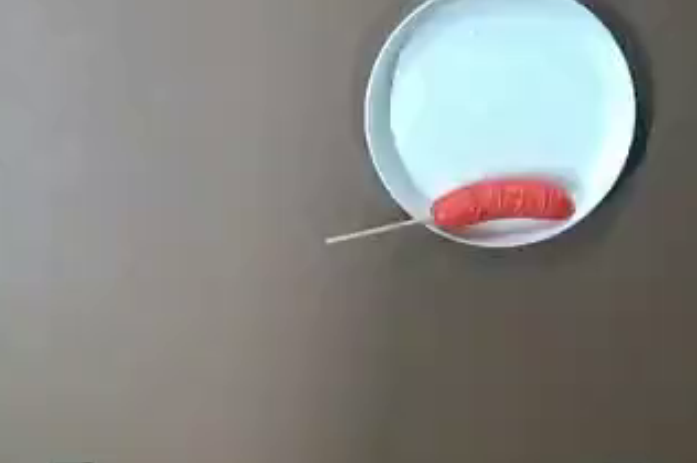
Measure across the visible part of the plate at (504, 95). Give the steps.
True span ≈ 18.3 cm
Edges: (365, 112), (634, 112)
Span in the image = 634 - 365 = 269 px
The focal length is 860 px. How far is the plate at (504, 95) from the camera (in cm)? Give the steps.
Depth = focal length × true span / span in the image = 860 × 18.3 / 269 = 58.5 cm
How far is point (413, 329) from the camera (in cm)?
63.3
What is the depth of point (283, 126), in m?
0.610
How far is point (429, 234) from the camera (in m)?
0.619
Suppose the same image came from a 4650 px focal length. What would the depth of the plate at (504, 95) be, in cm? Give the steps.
Depth = focal length × true span / span in the image = 4650 × 18.3 / 269 = 316.3 cm
